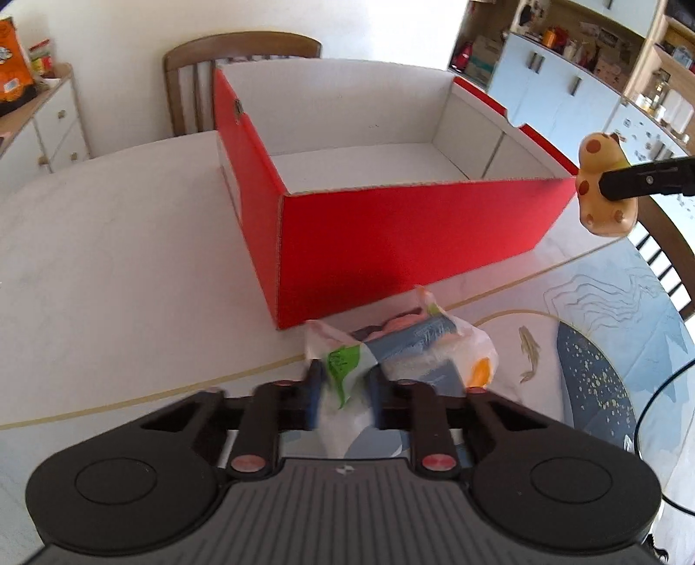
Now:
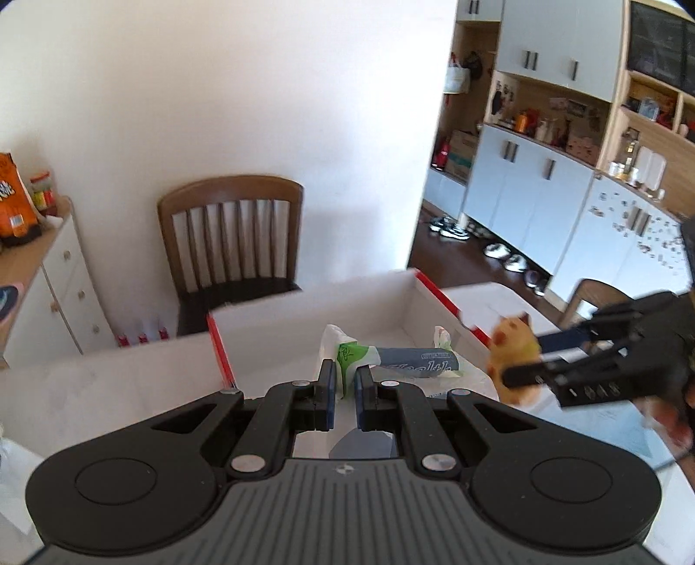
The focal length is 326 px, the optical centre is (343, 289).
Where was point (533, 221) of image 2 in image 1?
[553, 133]
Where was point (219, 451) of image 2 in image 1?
on the gripper
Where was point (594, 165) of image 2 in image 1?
[621, 92]
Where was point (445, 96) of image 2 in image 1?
[472, 3]
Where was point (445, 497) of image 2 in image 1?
on the gripper
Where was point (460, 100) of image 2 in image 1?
[486, 9]
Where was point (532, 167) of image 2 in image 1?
[557, 80]
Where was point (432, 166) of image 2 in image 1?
[452, 67]
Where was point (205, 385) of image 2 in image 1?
[197, 171]
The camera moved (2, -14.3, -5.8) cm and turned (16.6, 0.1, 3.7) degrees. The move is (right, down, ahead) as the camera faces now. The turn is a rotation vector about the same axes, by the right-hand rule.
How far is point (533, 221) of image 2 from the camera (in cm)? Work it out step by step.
Same point in image 1: (553, 133)
Lens distortion: too large to triangulate
Depth by eye ≈ 197.6 cm
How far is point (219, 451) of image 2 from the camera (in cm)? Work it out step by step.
Same point in image 1: it moves with the camera, so can't triangulate
Depth by eye ≈ 6.9 cm
